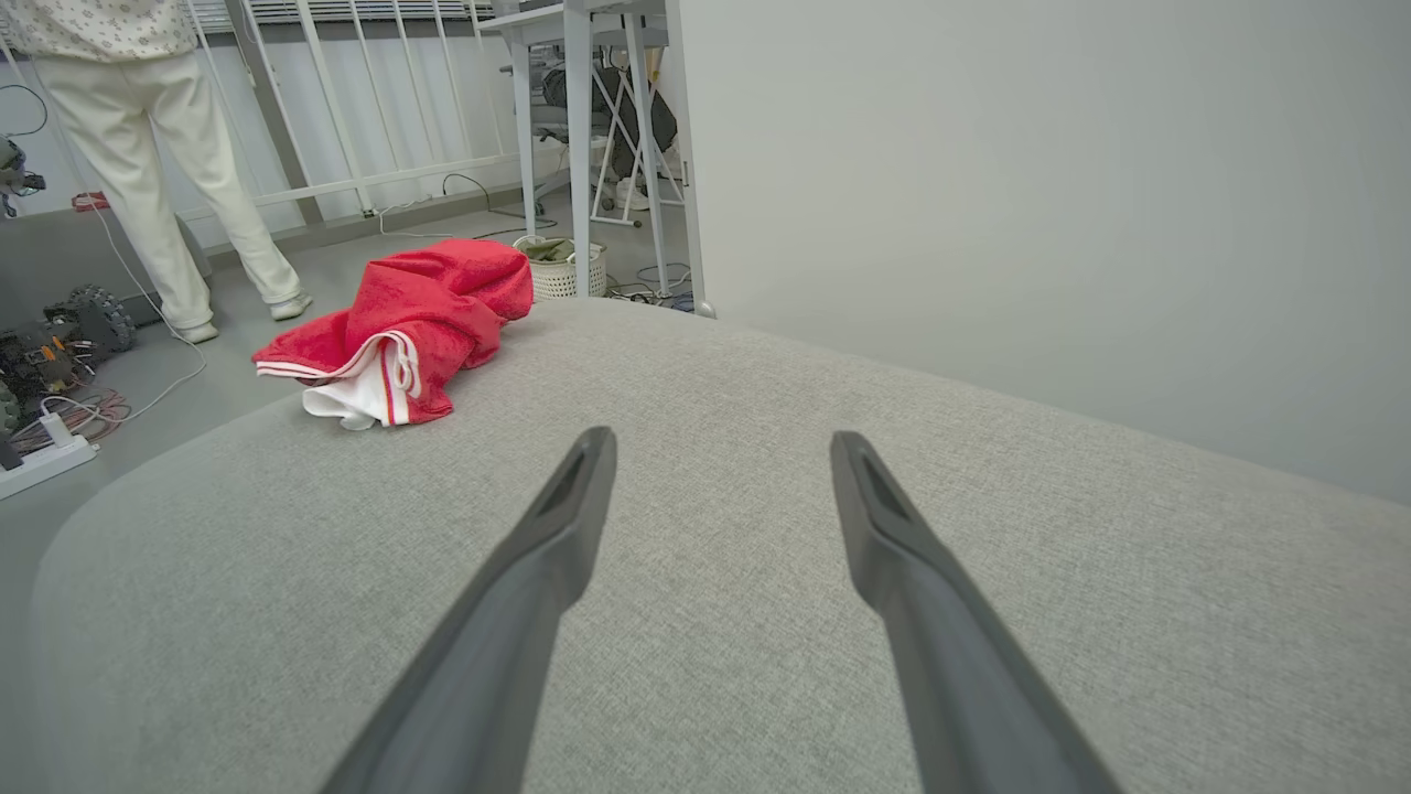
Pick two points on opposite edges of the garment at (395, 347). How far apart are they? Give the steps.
Physical size ≈ 20.9 cm
Edges: (313, 414), (518, 250)
Size in the image = sqrt((518 - 313)^2 + (414 - 250)^2) = 263 px
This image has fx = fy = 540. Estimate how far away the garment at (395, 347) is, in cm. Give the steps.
Depth = focal length * physical size / size in the image = 540 * 20.9 / 263 = 42.9 cm
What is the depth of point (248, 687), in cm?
22.0
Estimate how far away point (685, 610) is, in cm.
22.3
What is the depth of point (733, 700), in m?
0.189
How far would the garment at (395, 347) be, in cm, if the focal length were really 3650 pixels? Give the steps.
Depth = focal length * physical size / size in the image = 3650 * 20.9 / 263 = 290.1 cm
